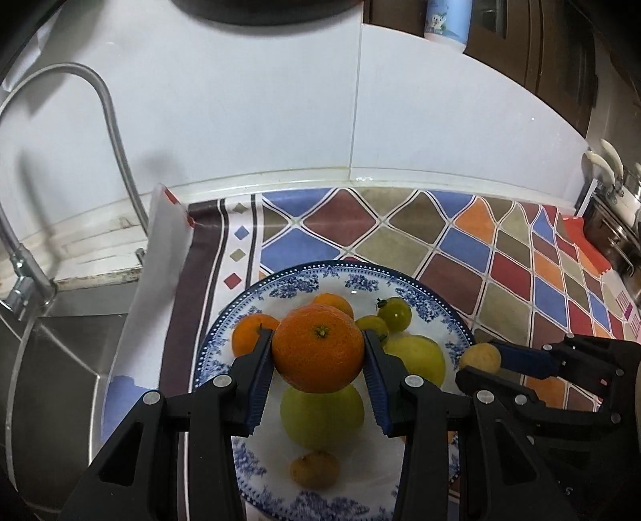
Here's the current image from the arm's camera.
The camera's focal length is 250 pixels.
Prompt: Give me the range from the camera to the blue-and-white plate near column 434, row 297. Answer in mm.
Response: 205 mm

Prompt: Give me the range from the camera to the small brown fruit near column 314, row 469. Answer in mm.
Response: 104 mm

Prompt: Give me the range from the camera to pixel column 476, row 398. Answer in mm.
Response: 62 mm

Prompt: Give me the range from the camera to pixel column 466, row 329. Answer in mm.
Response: 179 mm

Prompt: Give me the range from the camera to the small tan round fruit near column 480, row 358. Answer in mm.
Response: 118 mm

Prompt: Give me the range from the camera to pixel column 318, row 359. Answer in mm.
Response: 88 mm

